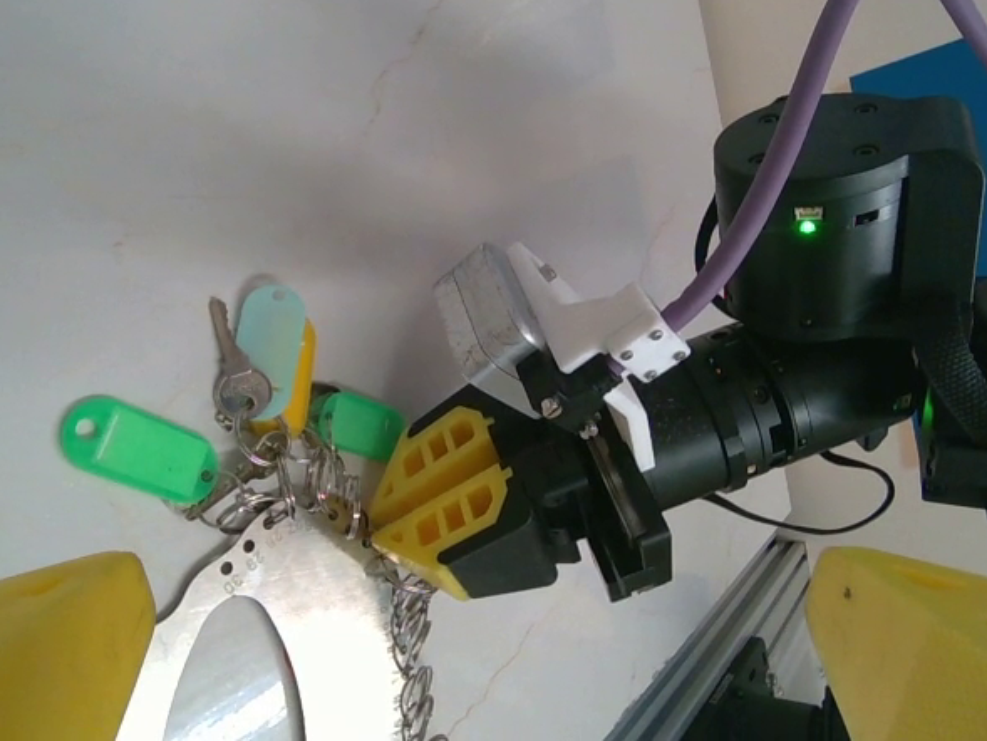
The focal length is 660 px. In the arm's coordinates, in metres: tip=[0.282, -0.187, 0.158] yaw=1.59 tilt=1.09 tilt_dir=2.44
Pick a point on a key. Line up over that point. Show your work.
Key: at (243, 389)
Where the gripper would land: (74, 560)
Gap right in the picture ~ 0.042 m
Gap up in the picture ~ 0.054 m
Picture right, in the arm's axes = (cos(yaw), sin(yaw)) = (cos(1.59), sin(1.59)) = (-0.019, 1.000)
Picture up, in the arm's axes = (-sin(yaw), cos(yaw)) = (-1.000, -0.019)
Move = gap right * picture right + gap up * picture up = 0.042 * (-0.019, 1.000) + 0.054 * (-1.000, -0.019) = (-0.055, 0.041) m
New position = tip + move = (0.282, -0.187) + (-0.055, 0.041) = (0.227, -0.146) m
Length of the move = sqrt((-0.055)**2 + 0.041**2) = 0.069 m
Lined up before moving (within 0.02 m)? 0.069 >= 0.02, so no
